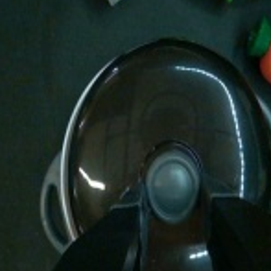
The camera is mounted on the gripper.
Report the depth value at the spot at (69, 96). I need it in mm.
It's about 244 mm away.

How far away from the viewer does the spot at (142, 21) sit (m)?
0.243 m from the camera.

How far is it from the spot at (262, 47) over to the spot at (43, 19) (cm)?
I get 17.4 cm.

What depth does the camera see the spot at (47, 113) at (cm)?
About 24.4 cm from the camera.

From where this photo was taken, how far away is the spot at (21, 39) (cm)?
The depth is 24.6 cm.

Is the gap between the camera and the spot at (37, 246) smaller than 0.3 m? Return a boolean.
True

